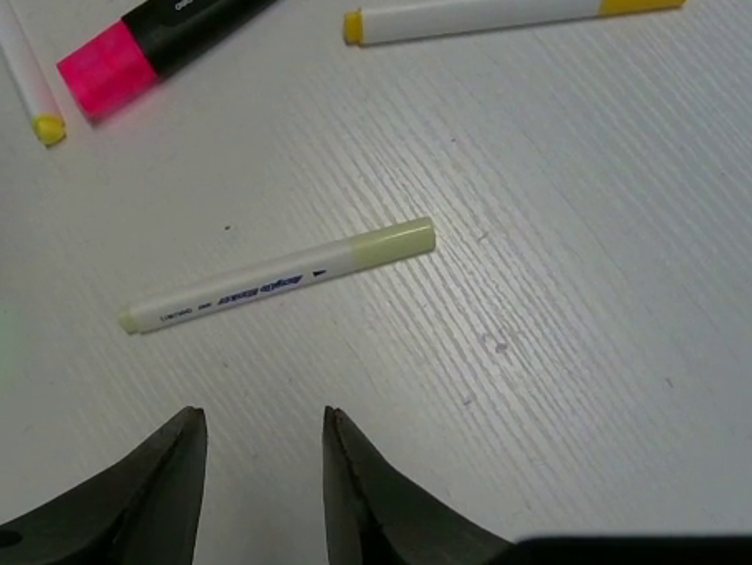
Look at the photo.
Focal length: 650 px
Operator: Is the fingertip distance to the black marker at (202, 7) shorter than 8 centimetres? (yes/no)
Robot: no
